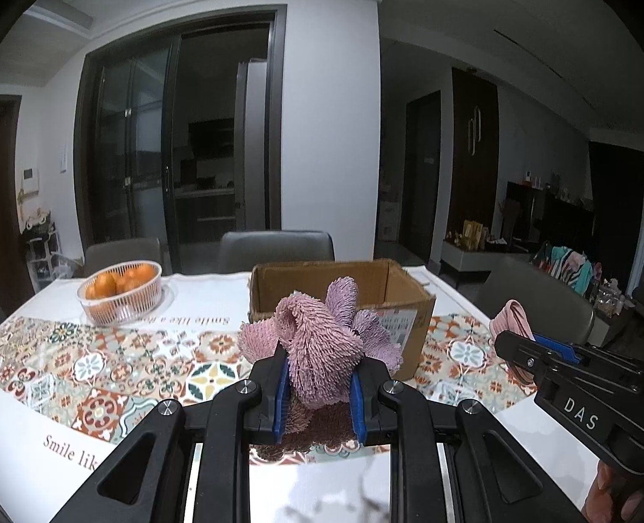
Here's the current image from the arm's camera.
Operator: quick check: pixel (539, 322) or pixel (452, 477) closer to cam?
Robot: pixel (452, 477)
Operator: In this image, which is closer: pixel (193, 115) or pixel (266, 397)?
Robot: pixel (266, 397)
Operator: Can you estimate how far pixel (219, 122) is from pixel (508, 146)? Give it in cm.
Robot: 369.2
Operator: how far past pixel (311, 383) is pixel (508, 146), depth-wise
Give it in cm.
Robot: 218.0
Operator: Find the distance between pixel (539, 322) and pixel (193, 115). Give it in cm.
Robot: 395.6
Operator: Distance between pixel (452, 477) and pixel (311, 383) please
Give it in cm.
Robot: 5.9
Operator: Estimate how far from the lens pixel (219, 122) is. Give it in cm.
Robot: 304.0
